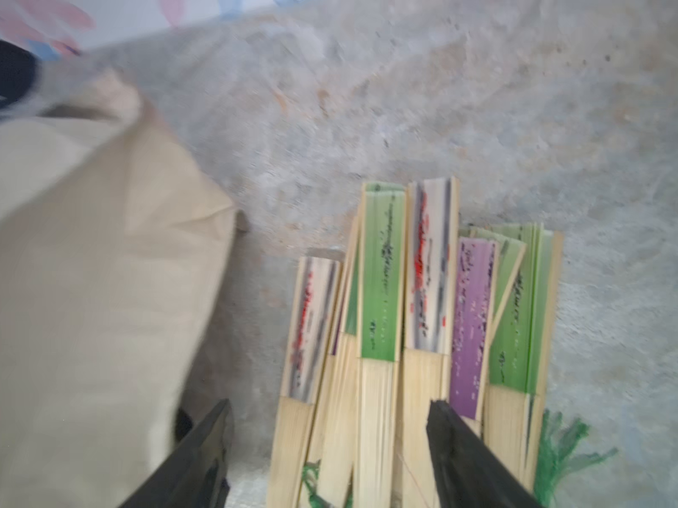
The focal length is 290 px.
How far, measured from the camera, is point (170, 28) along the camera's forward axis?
34.9 cm

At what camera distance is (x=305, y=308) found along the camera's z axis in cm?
23.6

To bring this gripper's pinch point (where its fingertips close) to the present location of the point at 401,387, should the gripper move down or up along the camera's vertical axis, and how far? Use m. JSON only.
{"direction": "down", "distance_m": 0.033}

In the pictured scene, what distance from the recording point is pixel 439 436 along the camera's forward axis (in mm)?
85

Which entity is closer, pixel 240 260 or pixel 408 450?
pixel 408 450

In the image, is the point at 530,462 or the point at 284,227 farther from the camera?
the point at 284,227

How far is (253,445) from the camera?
23.3cm

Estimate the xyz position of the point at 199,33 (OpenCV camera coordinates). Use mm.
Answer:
(-162, -240, 332)

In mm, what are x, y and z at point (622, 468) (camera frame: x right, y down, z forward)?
(188, 132, 188)

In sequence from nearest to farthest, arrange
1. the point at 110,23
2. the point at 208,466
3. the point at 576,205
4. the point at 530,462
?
the point at 208,466 < the point at 530,462 < the point at 576,205 < the point at 110,23

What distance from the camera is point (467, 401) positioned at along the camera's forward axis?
7.13 inches

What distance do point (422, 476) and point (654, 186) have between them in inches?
10.16

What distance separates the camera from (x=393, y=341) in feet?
0.618

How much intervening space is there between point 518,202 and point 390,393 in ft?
0.565

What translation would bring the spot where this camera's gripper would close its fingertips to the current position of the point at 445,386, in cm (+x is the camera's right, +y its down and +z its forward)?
(6.5, 2.7, 8.3)

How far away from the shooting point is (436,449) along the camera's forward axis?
87 mm

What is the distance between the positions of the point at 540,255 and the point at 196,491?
22.5cm

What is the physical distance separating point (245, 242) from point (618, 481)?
0.320m

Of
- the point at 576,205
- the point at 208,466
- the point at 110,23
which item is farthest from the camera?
the point at 110,23

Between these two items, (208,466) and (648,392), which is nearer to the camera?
(208,466)

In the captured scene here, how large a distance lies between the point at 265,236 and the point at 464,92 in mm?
218

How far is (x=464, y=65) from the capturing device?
0.261 m

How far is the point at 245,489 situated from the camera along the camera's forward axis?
22.8cm

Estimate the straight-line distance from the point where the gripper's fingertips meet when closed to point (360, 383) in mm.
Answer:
104

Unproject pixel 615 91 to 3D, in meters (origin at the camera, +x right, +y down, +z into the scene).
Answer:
(0.225, -0.123, 0.231)

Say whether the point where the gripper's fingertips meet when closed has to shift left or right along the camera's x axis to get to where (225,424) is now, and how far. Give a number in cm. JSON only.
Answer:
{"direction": "left", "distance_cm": 3.6}

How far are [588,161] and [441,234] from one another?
14.5 centimetres
